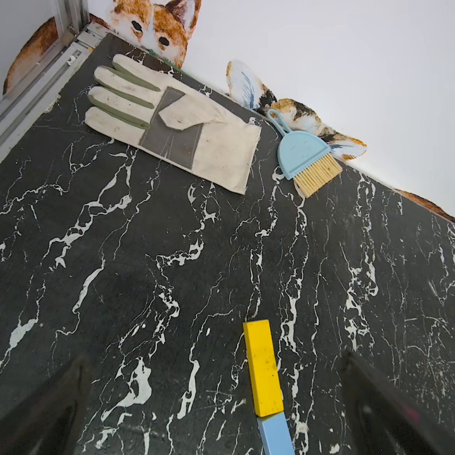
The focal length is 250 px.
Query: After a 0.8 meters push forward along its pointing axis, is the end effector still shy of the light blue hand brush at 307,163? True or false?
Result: False
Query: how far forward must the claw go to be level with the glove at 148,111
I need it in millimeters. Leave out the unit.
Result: 336
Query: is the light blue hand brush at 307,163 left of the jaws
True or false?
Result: False
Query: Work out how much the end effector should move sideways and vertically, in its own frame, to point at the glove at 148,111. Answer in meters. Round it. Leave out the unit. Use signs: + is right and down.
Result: -0.10, -0.06
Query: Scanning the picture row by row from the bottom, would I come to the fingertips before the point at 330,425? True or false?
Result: False
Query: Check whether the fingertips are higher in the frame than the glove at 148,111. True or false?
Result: False
